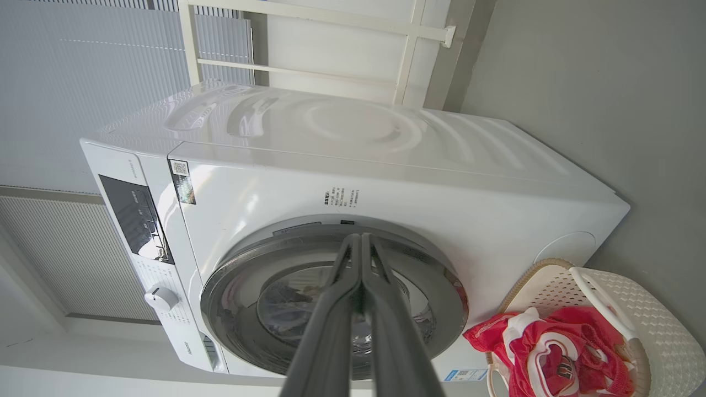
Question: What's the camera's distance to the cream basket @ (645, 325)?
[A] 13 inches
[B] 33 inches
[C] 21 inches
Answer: A

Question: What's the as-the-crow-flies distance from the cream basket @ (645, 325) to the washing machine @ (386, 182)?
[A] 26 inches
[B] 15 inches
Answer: B

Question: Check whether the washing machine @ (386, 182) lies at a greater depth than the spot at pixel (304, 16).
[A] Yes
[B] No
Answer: B

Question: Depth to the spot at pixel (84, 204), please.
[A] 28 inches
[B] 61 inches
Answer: B

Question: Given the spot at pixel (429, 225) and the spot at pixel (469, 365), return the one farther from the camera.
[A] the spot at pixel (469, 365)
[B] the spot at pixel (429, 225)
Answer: A

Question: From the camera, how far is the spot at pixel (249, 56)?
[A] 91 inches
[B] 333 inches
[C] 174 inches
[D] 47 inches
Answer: D

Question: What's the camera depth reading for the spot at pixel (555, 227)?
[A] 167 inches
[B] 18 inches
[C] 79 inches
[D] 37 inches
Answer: B

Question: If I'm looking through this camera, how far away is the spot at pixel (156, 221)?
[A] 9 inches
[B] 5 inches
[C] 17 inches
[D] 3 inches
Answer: C

